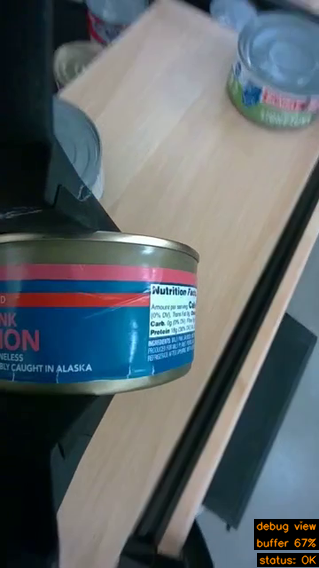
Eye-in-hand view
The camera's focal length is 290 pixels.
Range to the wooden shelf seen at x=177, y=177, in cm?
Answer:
21.0
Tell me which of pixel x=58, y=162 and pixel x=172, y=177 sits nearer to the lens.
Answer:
pixel x=58, y=162
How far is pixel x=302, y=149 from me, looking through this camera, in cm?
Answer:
23.2
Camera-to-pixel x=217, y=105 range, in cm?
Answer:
23.5
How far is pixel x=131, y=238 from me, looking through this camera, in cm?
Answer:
8.4
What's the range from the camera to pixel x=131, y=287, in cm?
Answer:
8.1
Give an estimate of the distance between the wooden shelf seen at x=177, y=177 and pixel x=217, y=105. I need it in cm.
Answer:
8.0
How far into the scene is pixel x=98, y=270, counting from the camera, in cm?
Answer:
7.8
